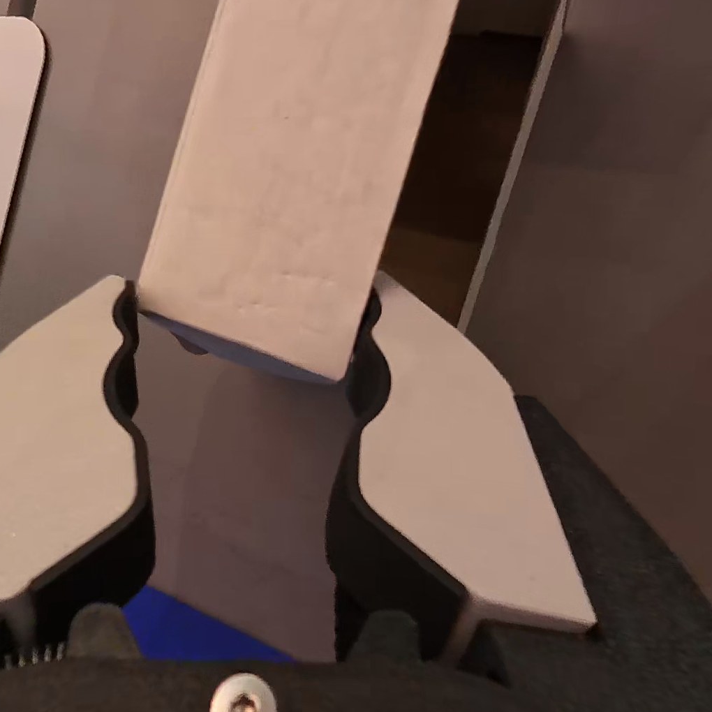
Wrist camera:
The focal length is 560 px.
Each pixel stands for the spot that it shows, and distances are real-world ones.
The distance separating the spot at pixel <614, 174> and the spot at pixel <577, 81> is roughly 0.041 meters.
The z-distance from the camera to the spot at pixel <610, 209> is 0.239 meters.
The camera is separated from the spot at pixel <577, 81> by 0.241 meters.
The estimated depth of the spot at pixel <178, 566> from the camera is 0.280 meters.
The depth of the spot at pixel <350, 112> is 0.113 meters.
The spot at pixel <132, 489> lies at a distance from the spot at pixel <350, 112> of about 0.085 meters.
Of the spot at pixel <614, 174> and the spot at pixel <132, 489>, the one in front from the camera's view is the spot at pixel <132, 489>.
